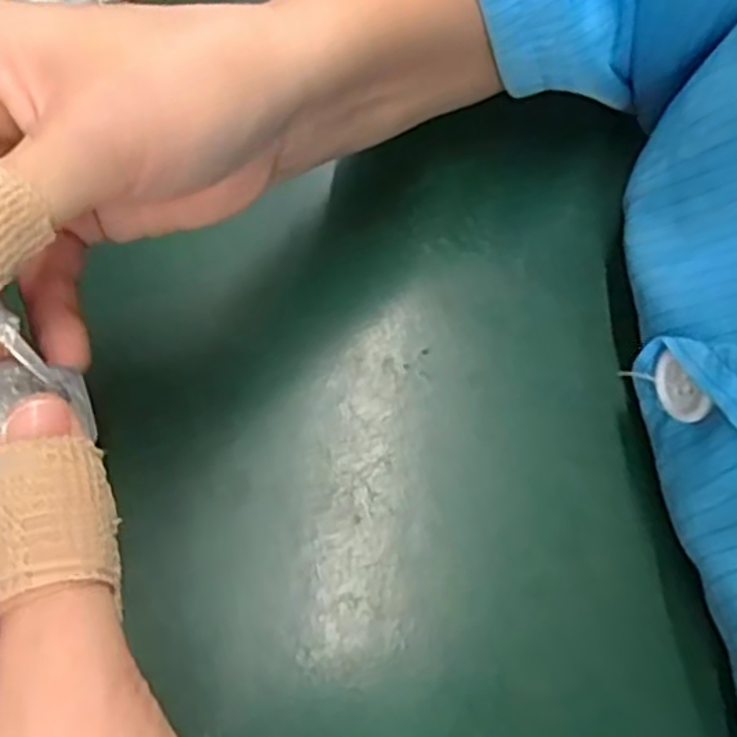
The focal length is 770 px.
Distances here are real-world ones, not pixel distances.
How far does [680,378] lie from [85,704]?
6.68 inches

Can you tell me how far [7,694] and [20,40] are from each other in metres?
0.128

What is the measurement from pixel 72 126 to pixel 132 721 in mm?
107

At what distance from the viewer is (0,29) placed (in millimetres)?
151

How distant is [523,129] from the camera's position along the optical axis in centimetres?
31.3

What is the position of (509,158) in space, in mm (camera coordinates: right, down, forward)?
(54, -86, 310)

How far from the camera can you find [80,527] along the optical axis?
5.31 inches

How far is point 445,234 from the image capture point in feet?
0.960

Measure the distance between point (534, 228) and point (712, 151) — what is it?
0.076 m

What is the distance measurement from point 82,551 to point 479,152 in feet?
0.757

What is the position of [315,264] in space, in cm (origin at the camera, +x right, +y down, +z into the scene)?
(-2.3, -4.4, 31.3)

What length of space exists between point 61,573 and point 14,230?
64 mm

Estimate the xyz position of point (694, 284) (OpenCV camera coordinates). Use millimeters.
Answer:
(90, -26, 234)

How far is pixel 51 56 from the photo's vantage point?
15.4 cm

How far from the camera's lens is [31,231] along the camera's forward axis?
0.143 m

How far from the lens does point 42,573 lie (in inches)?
5.07

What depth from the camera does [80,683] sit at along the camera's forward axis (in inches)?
4.95

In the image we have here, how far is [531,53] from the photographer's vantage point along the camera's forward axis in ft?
0.882
